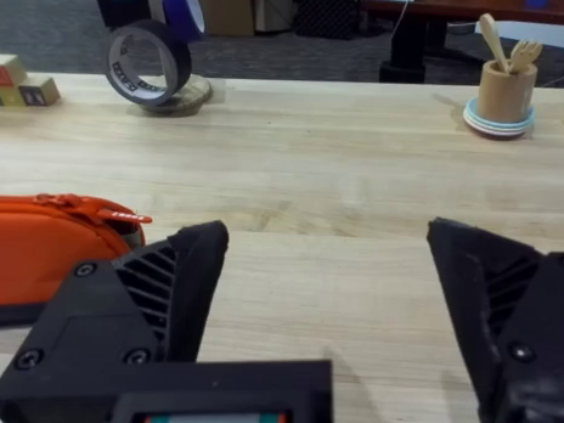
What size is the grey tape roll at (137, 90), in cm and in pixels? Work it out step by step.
Physical size: about 9.8 cm
Edges: (118, 91), (171, 34)
Size in the image = sqrt((171 - 118)^2 + (91 - 34)^2) = 78 px
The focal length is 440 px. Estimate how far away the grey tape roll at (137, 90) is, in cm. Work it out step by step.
Distance = focal length * physical size / size in the image = 440 * 9.8 / 78 = 55.3 cm
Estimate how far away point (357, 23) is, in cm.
316.8
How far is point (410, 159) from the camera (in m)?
0.49
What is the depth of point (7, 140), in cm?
52.5
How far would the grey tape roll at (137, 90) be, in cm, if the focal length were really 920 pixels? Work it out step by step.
Distance = focal length * physical size / size in the image = 920 * 9.8 / 78 = 115.6 cm
